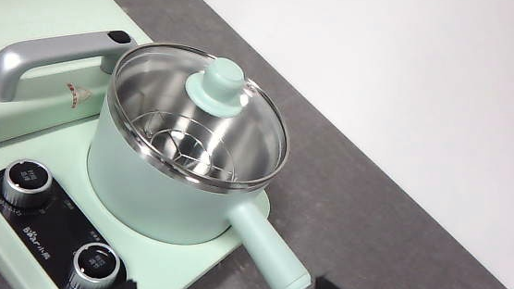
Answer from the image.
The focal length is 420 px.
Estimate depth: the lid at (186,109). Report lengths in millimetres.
388
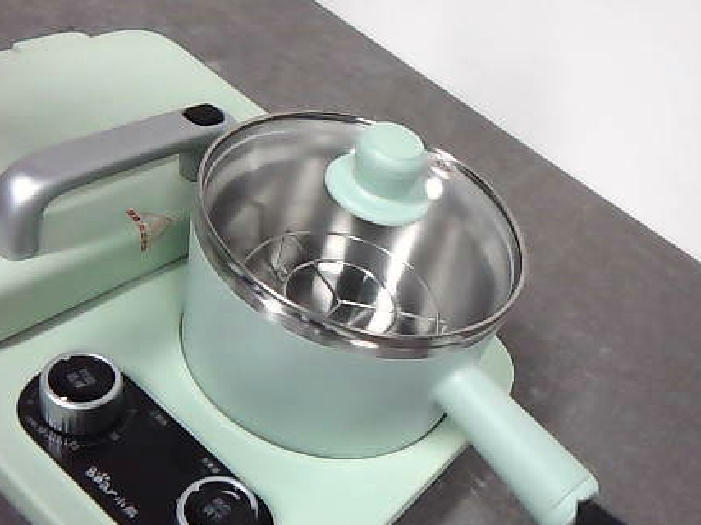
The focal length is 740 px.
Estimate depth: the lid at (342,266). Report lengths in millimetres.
403
